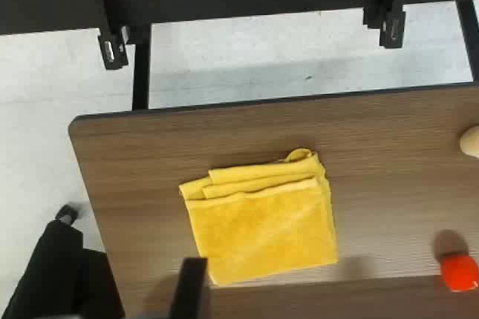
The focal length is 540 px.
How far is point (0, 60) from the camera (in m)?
1.315
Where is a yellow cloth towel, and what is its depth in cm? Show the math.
Position in the image: (258, 205)
Edges: (194, 234), (330, 202)
Apparent span = √((330 - 194)² + (234 - 202)²) = 140 px
True span ≈ 18.6 cm
Depth = focal length × true span / apparent span = 540 × 18.6 / 140 = 71.7 cm
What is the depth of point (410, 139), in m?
0.666
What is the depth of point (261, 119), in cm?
65.6
